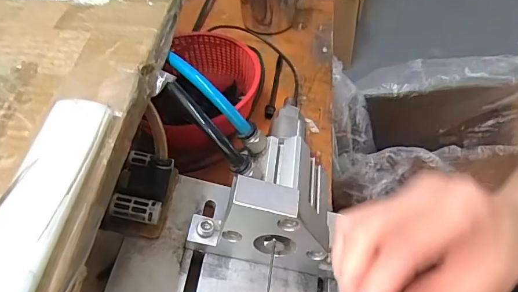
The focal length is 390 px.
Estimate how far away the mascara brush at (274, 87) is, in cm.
41.8
